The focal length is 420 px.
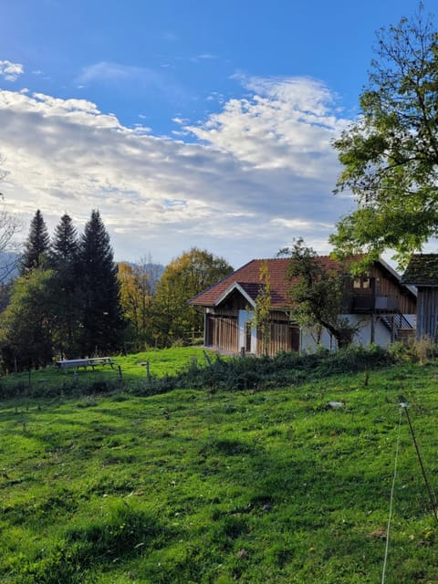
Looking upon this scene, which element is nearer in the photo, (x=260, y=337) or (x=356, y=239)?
(x=356, y=239)

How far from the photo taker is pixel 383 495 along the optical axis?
4.89 metres

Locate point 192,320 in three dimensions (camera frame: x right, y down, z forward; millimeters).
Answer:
(-3067, 3275, 48031)

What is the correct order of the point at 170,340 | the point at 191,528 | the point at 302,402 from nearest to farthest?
the point at 191,528
the point at 302,402
the point at 170,340

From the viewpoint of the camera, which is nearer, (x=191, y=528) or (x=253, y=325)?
(x=191, y=528)

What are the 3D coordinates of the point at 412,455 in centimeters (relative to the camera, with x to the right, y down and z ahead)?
(266, 225, 578)

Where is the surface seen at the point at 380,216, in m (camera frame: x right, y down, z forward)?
(6.63, -3.08, 17.27)

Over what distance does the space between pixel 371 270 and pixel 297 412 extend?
706 inches

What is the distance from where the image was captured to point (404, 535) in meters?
4.06

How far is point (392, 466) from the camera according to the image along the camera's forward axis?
5.52 metres

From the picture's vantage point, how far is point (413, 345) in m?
14.1

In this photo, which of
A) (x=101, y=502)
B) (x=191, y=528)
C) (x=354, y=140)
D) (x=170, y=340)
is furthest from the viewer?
(x=170, y=340)

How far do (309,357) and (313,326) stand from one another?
392 cm

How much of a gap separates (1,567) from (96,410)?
755 centimetres

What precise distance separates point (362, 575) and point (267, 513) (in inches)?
57.0

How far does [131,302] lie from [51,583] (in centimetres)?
4839

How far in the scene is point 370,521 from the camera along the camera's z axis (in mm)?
4387

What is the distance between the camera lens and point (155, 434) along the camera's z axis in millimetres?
8453

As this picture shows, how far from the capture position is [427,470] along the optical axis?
527 cm

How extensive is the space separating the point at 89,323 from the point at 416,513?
3770 centimetres

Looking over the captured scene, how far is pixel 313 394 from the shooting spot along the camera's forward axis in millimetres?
10289

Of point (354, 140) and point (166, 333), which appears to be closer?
point (354, 140)

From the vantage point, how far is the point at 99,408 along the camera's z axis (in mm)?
12047
